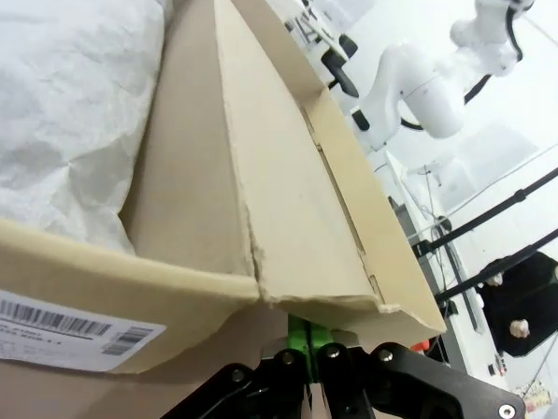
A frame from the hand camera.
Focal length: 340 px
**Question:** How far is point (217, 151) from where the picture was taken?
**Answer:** Maybe 5 inches.

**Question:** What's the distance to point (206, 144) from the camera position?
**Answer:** Approximately 6 inches.

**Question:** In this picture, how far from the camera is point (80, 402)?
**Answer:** Maybe 5 inches.

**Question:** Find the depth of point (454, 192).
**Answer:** I'd say 39 inches.

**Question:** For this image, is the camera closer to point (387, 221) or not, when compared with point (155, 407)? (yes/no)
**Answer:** No

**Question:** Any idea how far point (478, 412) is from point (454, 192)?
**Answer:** The distance is about 42 inches.

